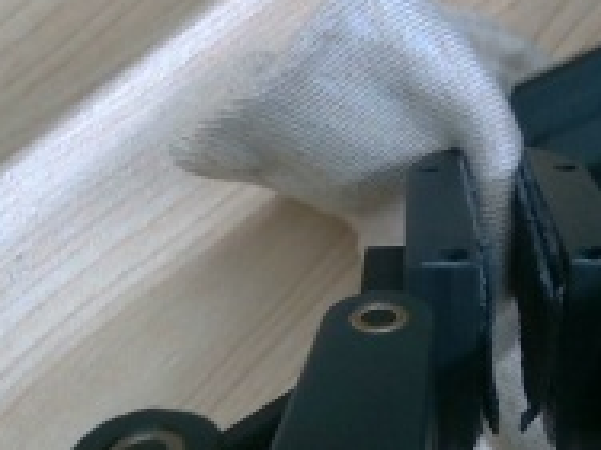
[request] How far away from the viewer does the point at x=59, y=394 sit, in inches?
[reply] I'd say 5.2 in.
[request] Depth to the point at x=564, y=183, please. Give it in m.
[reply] Looks like 0.088 m.
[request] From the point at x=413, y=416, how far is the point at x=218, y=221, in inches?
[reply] Close to 3.6 in.
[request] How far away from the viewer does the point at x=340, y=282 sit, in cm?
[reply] Its depth is about 14.4 cm.
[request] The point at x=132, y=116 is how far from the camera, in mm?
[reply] The camera is 145 mm from the point at x=132, y=116.
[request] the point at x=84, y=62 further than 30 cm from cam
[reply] No
